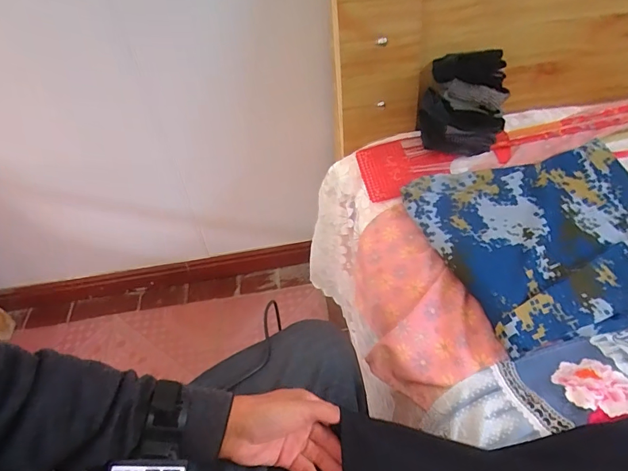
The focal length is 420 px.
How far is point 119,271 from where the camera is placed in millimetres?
1212

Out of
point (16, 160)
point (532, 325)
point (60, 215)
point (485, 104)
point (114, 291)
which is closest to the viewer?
point (532, 325)

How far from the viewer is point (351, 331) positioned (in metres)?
0.92

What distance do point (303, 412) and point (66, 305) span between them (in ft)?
3.68

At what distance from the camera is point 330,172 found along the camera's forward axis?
2.859ft

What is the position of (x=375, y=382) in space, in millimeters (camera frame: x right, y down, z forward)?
(123, 296, 850)

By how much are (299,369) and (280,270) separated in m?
0.77

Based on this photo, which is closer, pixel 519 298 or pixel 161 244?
pixel 519 298

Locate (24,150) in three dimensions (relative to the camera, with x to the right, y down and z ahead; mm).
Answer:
(-681, -201, 997)

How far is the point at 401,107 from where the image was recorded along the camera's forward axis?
78.9 centimetres

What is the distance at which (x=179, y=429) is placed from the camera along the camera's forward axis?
1.295 feet

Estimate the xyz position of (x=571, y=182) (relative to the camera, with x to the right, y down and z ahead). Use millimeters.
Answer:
(423, -86, 696)

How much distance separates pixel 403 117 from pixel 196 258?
0.71 m

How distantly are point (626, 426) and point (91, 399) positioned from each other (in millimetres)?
562

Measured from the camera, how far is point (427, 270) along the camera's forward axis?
0.66 m

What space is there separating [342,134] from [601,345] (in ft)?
1.79

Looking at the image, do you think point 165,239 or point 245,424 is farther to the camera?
point 165,239

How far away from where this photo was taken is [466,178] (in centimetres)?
74.5

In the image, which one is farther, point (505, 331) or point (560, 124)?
point (560, 124)

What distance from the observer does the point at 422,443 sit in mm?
476

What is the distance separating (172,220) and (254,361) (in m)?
0.74

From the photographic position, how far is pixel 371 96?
2.515 ft

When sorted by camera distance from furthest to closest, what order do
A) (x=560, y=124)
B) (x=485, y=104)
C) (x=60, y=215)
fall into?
(x=60, y=215), (x=560, y=124), (x=485, y=104)
